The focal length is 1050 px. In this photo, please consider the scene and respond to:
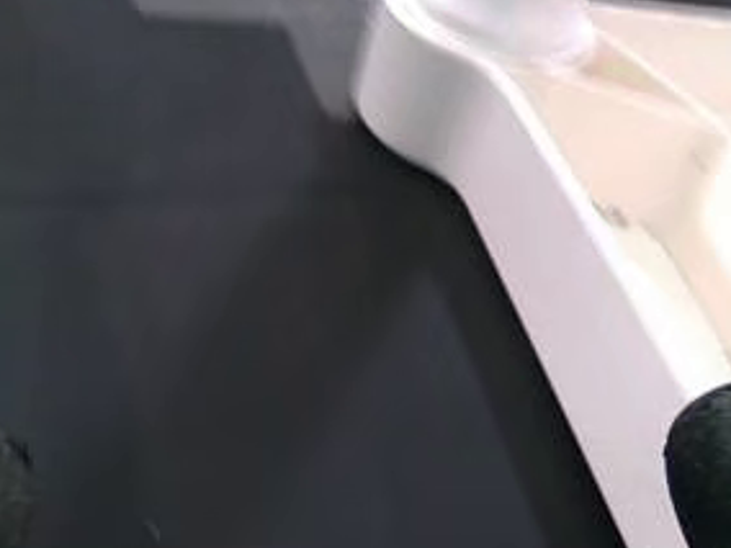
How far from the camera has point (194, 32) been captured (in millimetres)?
361

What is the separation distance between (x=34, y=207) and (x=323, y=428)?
0.331 ft

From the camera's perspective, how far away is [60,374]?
23.7 centimetres

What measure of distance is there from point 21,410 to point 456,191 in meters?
0.15

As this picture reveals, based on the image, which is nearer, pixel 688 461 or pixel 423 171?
pixel 688 461

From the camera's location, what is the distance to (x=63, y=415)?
8.98 inches

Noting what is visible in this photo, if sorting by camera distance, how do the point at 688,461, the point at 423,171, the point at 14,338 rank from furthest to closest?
the point at 423,171, the point at 14,338, the point at 688,461

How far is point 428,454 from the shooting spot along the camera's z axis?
0.24 m

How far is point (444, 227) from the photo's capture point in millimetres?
313

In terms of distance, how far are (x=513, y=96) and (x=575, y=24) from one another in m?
0.05

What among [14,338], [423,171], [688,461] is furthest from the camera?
[423,171]

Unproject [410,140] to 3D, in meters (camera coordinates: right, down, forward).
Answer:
(0.012, -0.041, 0.327)

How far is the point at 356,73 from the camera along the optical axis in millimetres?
369

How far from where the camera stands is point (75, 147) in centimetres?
29.8

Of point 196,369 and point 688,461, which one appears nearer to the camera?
point 688,461

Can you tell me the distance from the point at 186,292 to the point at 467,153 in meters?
0.10

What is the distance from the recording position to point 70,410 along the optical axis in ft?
0.75

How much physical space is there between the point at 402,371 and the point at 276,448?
0.04m

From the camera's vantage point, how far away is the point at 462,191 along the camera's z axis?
319 mm

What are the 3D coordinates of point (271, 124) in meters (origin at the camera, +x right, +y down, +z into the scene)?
(-0.031, -0.047, 0.330)

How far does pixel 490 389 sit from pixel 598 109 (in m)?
0.10

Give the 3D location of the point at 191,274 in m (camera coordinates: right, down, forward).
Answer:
(-0.046, 0.000, 0.271)
